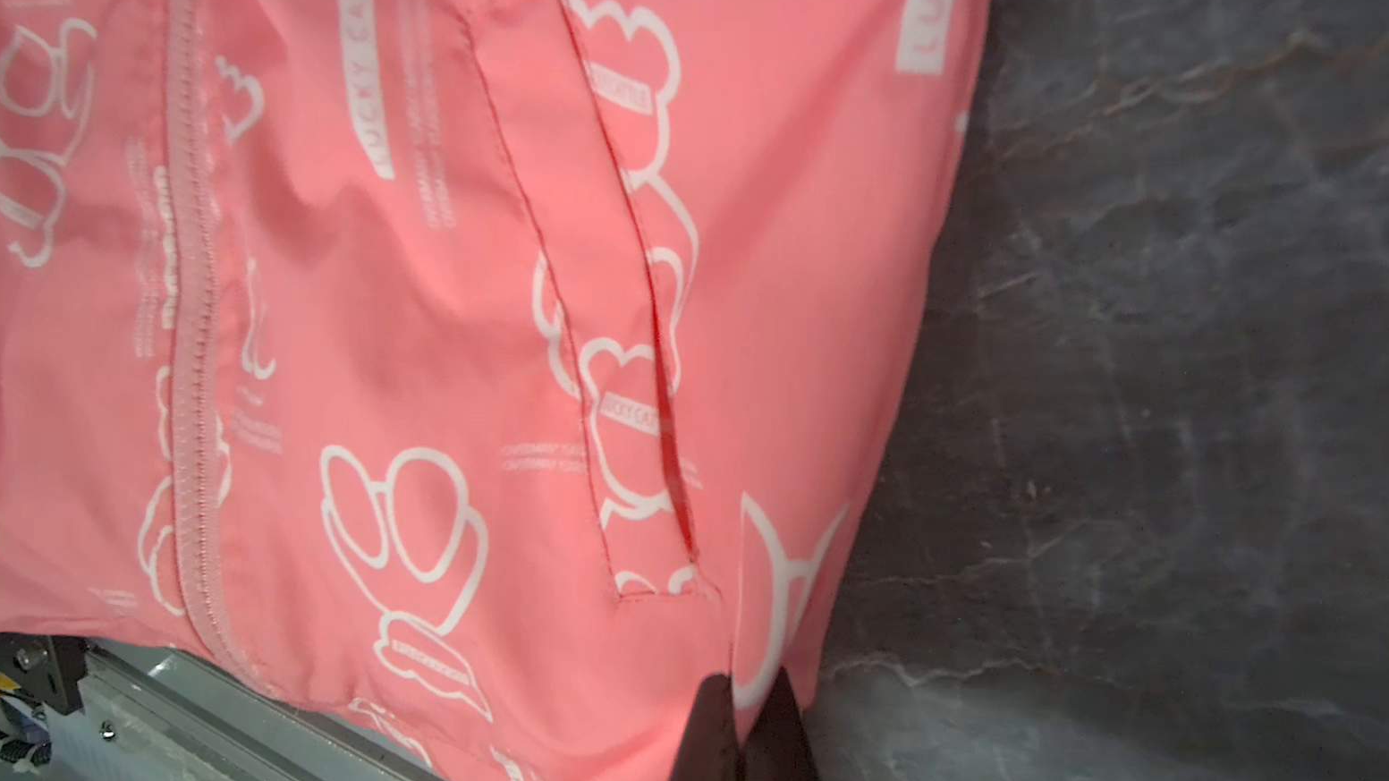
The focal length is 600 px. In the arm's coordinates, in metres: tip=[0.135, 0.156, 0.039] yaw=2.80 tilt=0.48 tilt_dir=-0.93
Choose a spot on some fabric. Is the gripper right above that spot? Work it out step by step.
Fabric: at (419, 192)
Going straight down, the gripper lands at: (806, 611)
Offset right in the picture ≈ -0.071 m
Offset up in the picture ≈ 0.079 m
Picture right, in the arm's axes = (cos(yaw), sin(yaw)) = (cos(2.80), sin(2.80)) = (-0.942, 0.335)
Picture up, in the arm's axes = (-sin(yaw), cos(yaw)) = (-0.335, -0.942)
Move = offset right × picture right + offset up × picture up = -0.071 × (-0.942, 0.335) + 0.079 × (-0.335, -0.942) = (0.040, -0.098) m
Goal = tip + move = (0.135, 0.156) + (0.040, -0.098) = (0.175, 0.058) m
Distance to move = √(0.040² + (-0.098)²) = 0.106 m
Lined up (within 0.02 m)? 0.106 ≥ 0.02, so no
